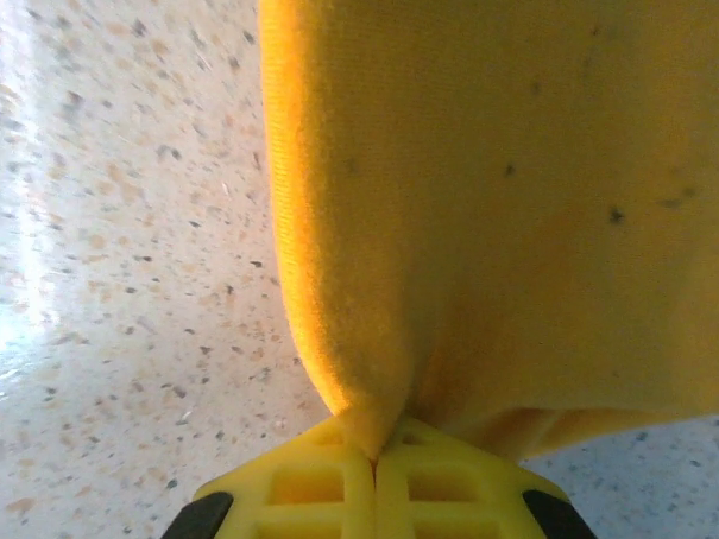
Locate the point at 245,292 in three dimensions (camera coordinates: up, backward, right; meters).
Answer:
(-0.006, -0.113, -0.028)

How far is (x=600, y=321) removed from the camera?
0.124 meters

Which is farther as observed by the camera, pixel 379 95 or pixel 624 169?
pixel 624 169

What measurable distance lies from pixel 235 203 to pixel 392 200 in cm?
3.9

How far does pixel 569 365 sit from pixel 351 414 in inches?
2.74

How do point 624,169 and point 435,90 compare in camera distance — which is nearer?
point 435,90

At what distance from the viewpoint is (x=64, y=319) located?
0.348 ft

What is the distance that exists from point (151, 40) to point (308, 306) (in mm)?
66

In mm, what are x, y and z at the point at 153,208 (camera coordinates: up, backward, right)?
(14, -105, -46)

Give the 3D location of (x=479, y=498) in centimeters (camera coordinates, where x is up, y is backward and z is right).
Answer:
(-3.3, -6.6, 1.7)

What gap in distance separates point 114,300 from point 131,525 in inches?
2.37

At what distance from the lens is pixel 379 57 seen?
8.3 centimetres

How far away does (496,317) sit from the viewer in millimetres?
118

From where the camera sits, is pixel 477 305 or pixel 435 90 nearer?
pixel 435 90

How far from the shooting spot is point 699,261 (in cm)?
12.4

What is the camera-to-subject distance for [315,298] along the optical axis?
8.8cm

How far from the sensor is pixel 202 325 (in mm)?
113

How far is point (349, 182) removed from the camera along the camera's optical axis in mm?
87

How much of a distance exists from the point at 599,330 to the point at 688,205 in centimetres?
4.0

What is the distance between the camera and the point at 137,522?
0.120 metres

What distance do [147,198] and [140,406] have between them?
51mm
